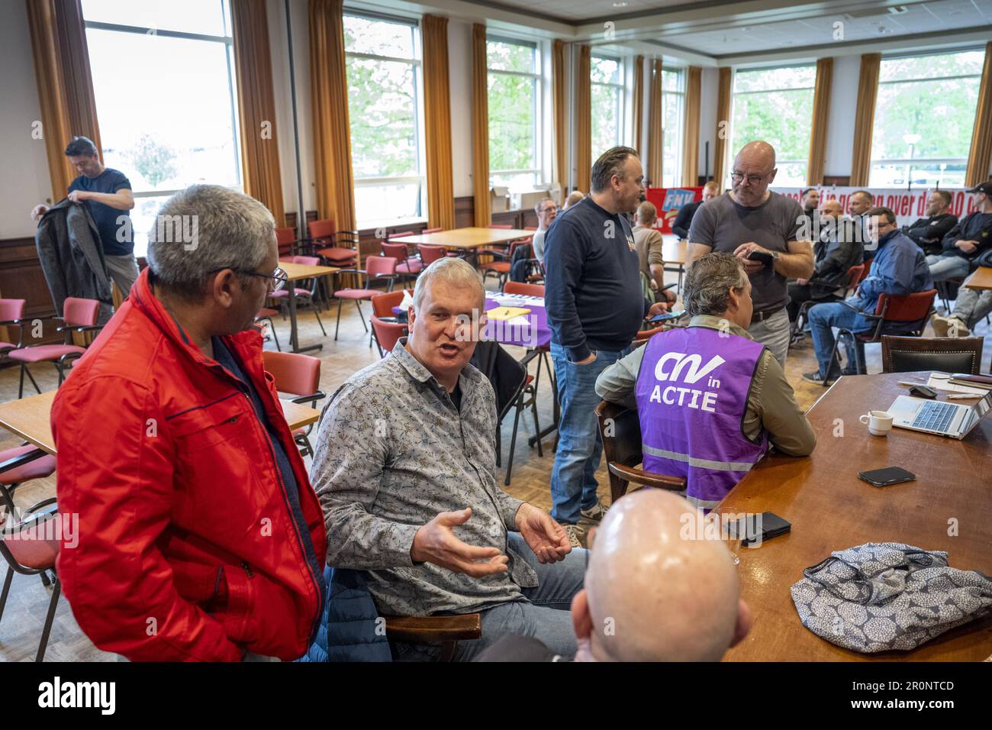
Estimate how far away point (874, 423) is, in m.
2.25
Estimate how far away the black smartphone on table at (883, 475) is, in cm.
194.0
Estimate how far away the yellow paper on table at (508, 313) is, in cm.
427.3
